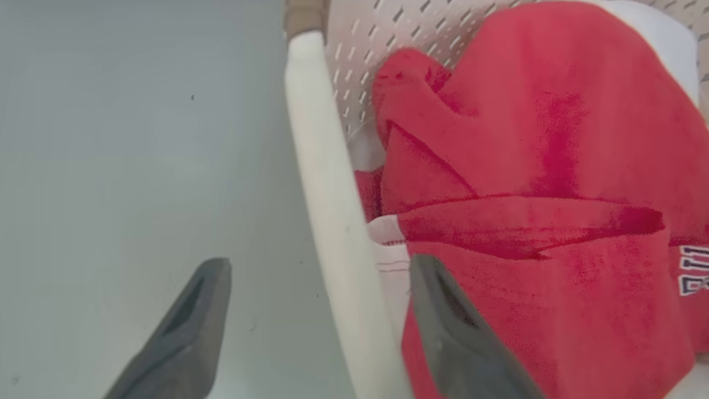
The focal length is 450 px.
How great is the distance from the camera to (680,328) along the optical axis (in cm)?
19.8

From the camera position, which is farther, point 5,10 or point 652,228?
point 5,10

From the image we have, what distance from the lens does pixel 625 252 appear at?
0.614ft

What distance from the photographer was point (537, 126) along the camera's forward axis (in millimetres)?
205

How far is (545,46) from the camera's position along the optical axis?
0.687ft

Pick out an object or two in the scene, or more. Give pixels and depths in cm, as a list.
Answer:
- white loop handle (320, 162): 9.9 cm

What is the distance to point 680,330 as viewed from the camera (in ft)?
0.649

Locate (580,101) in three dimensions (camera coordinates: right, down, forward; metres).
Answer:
(0.099, -0.043, 0.207)

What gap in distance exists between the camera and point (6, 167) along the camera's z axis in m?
0.241

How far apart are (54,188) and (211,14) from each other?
138 mm

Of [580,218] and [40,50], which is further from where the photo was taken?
[40,50]

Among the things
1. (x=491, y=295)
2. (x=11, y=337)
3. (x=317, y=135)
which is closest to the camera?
(x=317, y=135)

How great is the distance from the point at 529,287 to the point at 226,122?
0.611 ft

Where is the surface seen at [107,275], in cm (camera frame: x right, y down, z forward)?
(-13.7, 4.2, 23.8)

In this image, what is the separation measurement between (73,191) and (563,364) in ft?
0.848

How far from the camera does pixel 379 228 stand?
0.648ft

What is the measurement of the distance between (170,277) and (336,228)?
0.182 meters

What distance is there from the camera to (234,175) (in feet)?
0.844
